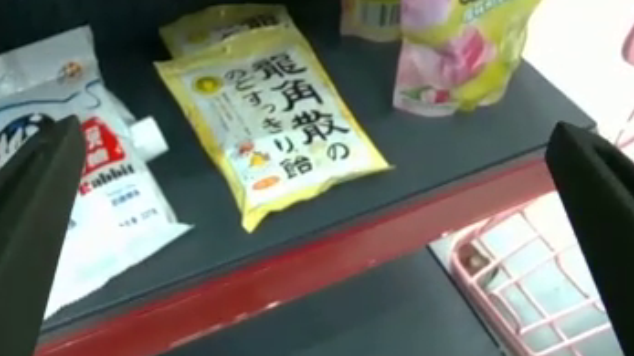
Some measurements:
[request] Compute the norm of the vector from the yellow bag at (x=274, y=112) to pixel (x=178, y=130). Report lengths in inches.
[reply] around 3.3 in
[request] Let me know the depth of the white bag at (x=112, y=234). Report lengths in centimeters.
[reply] around 41.6 cm
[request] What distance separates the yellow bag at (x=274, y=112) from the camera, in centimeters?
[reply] around 49.7 cm
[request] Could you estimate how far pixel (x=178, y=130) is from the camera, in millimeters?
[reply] around 503 mm
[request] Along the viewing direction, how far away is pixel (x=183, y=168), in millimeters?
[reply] around 478 mm
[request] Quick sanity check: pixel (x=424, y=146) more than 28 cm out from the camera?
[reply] yes
